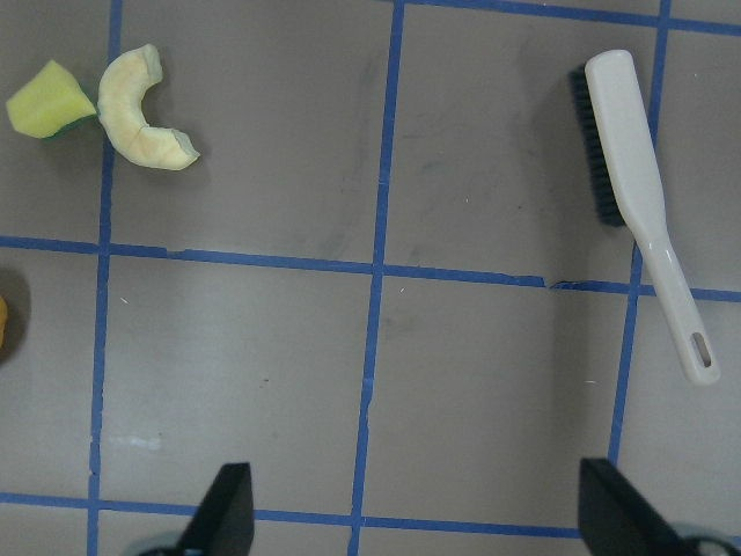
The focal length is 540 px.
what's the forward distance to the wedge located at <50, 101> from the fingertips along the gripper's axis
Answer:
Close to 29.6 cm.
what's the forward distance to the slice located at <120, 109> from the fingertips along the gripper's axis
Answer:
Close to 30.2 cm.
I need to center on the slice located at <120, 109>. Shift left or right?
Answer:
The answer is left.
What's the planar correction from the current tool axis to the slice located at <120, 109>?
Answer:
Move the gripper 22.3 cm to the left and 17.1 cm up.
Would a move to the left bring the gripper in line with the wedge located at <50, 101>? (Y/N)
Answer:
Y
